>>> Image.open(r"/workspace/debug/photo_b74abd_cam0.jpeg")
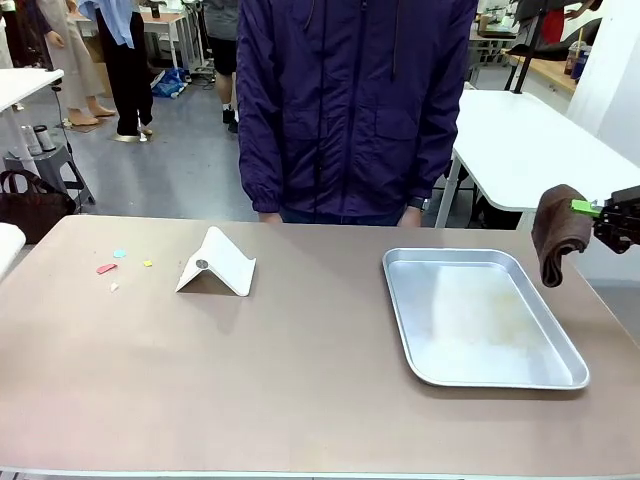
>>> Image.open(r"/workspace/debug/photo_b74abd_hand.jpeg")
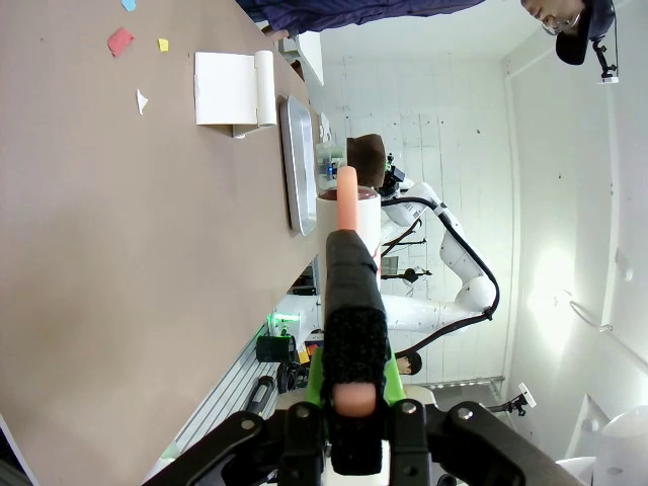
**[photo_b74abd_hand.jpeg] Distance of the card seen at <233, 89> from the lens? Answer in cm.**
45.2 cm

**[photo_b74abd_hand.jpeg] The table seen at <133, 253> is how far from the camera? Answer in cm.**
30.8 cm

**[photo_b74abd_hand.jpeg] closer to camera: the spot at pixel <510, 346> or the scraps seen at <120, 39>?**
the scraps seen at <120, 39>

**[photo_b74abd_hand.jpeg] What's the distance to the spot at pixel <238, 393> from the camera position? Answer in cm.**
85.7 cm

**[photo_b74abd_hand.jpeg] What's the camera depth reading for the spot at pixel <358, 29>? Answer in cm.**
301.9 cm

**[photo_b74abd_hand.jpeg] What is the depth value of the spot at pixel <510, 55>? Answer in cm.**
306.6 cm

